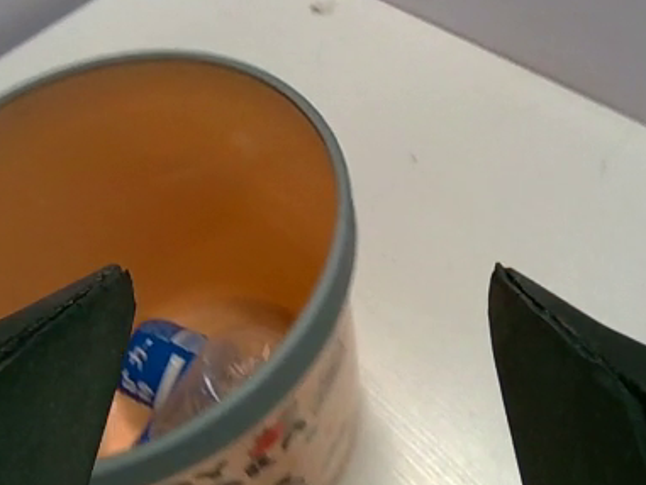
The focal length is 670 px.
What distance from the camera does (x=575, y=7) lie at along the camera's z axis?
1.923ft

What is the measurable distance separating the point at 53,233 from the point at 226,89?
152 millimetres

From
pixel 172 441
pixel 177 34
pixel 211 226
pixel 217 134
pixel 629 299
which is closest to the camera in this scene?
pixel 172 441

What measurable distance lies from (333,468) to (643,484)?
377 mm

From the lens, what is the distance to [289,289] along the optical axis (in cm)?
50.1

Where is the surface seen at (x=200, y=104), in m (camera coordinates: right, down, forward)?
(-0.072, -0.082, 0.391)

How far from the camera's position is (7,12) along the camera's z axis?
82.6 centimetres

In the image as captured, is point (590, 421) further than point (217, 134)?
No

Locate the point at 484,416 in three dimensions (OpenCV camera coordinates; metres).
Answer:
(0.117, 0.125, 0.484)

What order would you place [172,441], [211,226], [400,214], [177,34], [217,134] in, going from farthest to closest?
1. [177,34]
2. [400,214]
3. [211,226]
4. [217,134]
5. [172,441]

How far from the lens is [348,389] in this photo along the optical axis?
0.393m

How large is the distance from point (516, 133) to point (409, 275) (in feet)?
0.622

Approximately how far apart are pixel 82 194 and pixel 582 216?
405mm

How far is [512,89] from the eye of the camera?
26.12 inches

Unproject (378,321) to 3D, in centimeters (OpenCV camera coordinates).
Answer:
(4.5, 6.3, 53.8)

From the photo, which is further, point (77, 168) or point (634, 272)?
point (634, 272)

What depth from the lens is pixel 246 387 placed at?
0.841 ft

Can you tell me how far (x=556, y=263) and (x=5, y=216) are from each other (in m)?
0.412

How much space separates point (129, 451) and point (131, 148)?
0.721 ft

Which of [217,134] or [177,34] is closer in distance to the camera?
[217,134]

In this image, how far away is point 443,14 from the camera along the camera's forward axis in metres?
0.714

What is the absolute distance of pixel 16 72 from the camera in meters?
0.792

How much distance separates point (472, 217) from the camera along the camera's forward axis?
0.584 m
